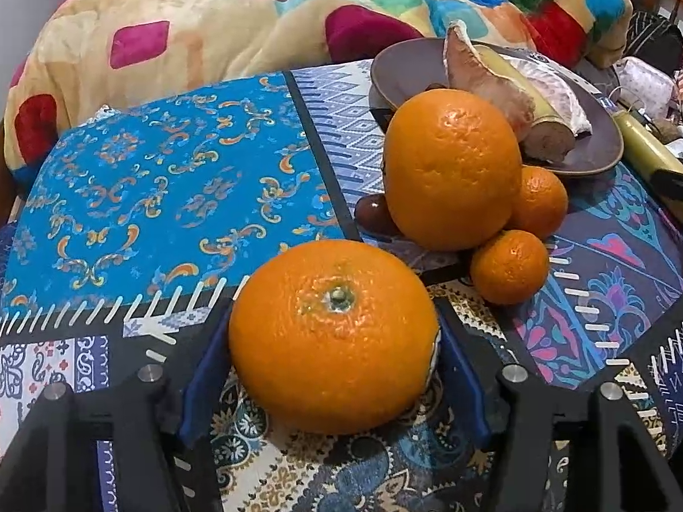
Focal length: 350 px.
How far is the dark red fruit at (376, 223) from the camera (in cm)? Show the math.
Physical span ≈ 2.2 cm
Edge pixels: (364, 197), (385, 240)
Apparent span = √((385 − 364)² + (240 − 197)²) = 48 px
Depth = focal length × physical span / apparent span = 350 × 2.2 / 48 = 16.0 cm
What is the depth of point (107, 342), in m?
0.12
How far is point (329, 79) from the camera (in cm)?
25.7
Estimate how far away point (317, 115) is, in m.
0.23
